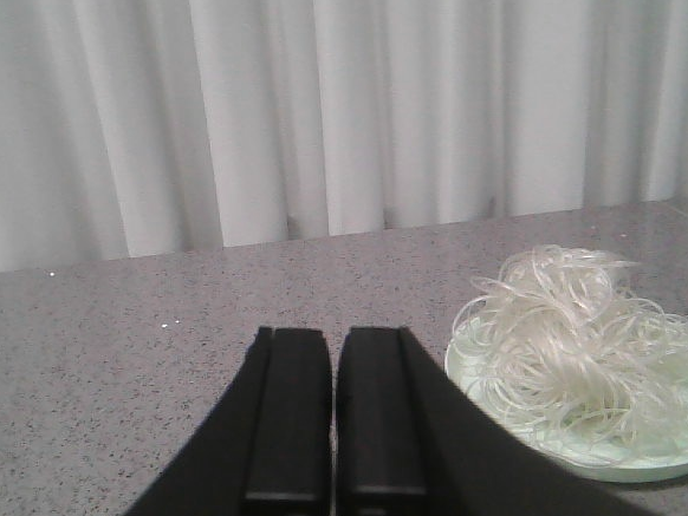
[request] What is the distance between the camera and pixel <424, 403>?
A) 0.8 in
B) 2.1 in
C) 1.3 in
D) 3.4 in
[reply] D
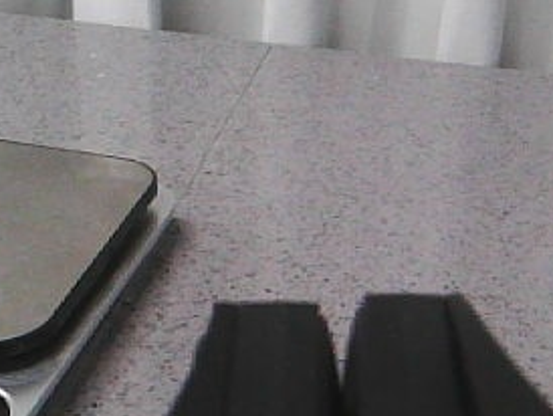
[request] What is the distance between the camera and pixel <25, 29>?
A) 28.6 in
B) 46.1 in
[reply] A
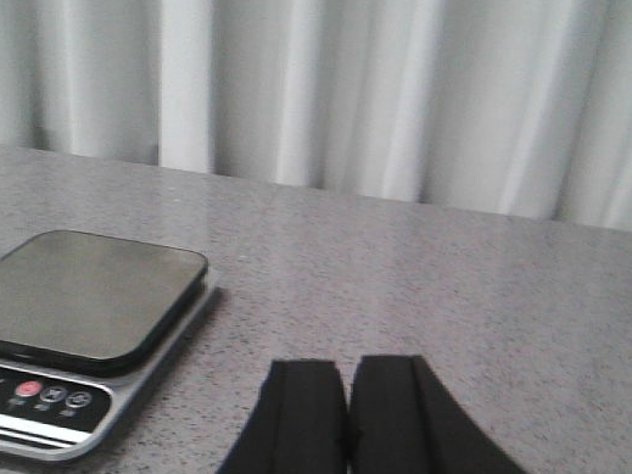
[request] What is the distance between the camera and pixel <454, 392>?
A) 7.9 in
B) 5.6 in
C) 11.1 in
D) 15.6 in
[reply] D
